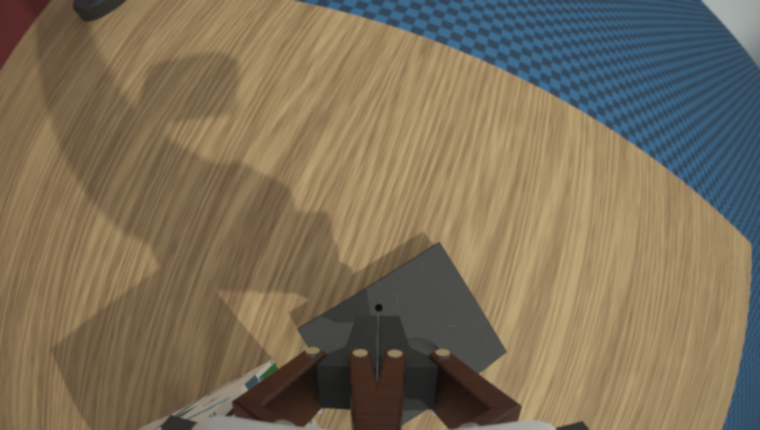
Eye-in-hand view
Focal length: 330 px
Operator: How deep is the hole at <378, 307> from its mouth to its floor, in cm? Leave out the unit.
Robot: 0.6
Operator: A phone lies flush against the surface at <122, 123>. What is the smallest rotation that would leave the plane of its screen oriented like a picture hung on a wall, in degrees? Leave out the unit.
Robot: 90
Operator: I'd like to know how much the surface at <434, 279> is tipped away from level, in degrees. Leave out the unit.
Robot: 0
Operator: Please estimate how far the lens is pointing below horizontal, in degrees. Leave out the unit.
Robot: 76
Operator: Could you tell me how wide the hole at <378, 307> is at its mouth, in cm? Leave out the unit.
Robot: 0.4
